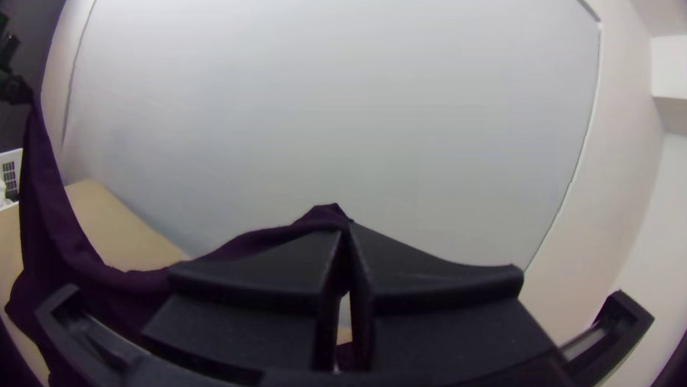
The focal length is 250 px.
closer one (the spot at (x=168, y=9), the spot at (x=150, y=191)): spot at (x=168, y=9)
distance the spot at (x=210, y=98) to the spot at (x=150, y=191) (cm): 34
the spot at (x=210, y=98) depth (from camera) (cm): 50
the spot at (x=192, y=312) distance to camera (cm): 4
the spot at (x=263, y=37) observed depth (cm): 46
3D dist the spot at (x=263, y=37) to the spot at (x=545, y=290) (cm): 121
